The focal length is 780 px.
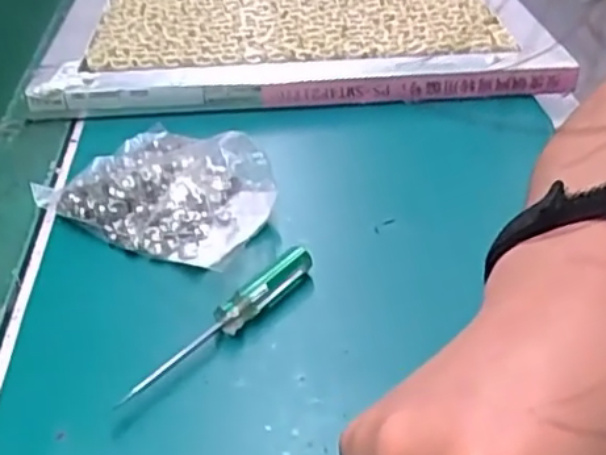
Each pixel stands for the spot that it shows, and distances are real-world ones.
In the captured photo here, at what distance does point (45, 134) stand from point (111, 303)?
0.577 ft

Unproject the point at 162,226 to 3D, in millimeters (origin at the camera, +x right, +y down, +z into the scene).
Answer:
(-72, 0, 398)

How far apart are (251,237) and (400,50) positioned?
21.1 cm

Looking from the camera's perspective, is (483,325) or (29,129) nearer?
(483,325)

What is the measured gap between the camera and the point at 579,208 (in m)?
0.27

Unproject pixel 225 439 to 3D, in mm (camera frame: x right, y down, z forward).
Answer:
(-29, 80, 293)

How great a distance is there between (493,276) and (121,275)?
18.9 cm

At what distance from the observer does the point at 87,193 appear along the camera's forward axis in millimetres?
409

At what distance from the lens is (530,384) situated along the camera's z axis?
19.0cm

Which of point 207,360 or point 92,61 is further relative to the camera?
point 92,61

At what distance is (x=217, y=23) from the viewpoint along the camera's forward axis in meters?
0.59

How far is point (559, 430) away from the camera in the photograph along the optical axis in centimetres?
17.8

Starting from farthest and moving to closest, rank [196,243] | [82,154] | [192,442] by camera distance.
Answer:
[82,154], [196,243], [192,442]

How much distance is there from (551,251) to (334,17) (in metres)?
0.38

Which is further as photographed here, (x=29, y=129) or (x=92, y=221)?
(x=29, y=129)

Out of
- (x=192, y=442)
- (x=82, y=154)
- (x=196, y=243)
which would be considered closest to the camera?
(x=192, y=442)

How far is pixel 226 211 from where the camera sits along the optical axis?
1.354 ft

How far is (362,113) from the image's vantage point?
20.42 inches

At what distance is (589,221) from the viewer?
0.860ft

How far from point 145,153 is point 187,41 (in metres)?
0.14

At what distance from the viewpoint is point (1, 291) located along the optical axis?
36.8 cm

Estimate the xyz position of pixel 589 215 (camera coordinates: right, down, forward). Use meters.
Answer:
(0.096, -0.004, 0.263)

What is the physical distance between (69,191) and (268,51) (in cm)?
19.1
